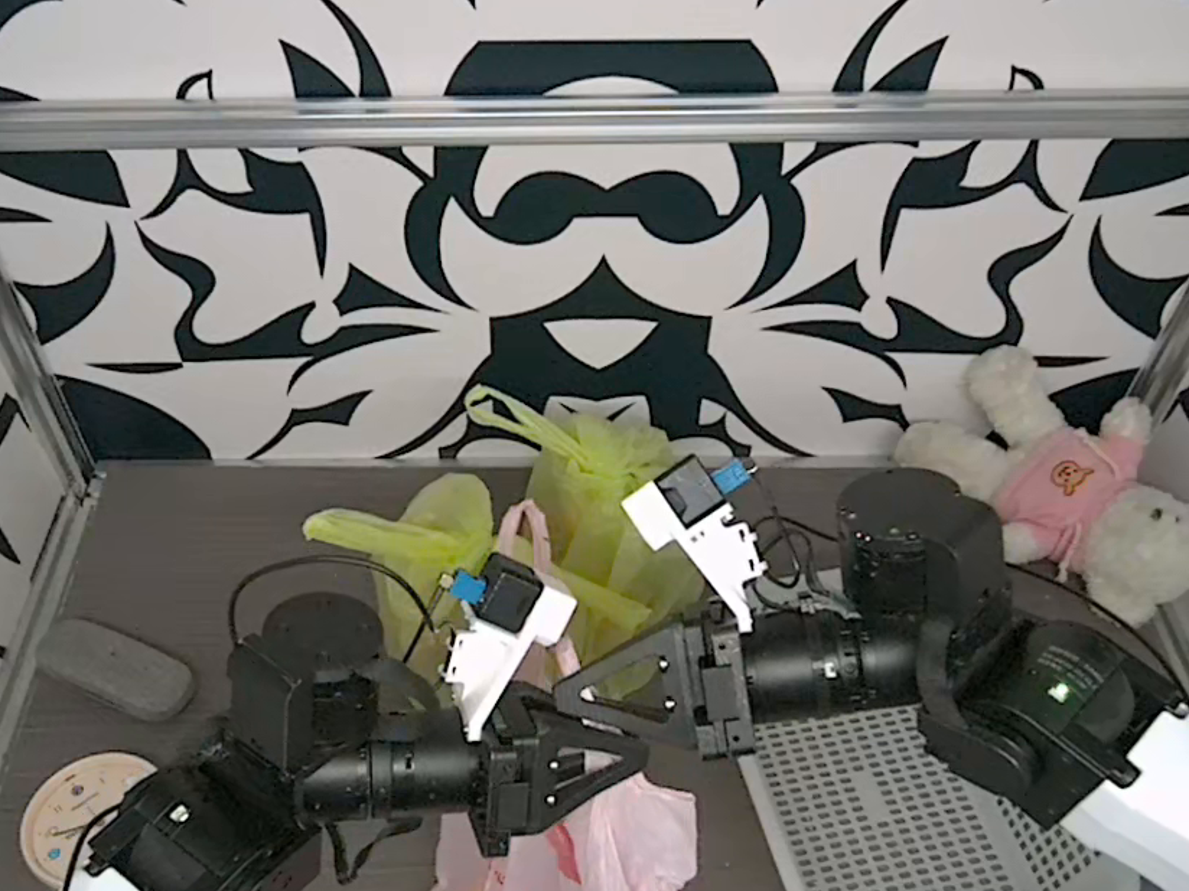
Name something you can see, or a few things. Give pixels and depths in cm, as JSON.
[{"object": "grey oval stone", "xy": [146, 682], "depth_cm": 100.8}]
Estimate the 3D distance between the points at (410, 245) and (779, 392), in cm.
43.2
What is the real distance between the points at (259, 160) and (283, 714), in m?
0.687
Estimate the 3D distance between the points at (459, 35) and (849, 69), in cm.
33.2
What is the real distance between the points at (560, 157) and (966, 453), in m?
0.526
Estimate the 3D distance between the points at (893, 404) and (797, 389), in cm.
11.3
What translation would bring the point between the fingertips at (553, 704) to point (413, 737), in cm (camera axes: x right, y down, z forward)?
-7.2, 1.5, -1.7
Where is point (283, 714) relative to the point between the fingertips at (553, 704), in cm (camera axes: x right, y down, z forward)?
-12.0, -0.6, -9.2
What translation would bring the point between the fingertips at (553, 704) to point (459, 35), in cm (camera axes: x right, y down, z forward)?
-7.6, -51.3, 32.1
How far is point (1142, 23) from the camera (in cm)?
90.4
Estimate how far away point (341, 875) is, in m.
0.582
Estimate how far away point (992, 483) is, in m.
1.147
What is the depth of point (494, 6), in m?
0.888
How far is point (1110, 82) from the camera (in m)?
0.948
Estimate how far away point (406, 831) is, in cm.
61.2
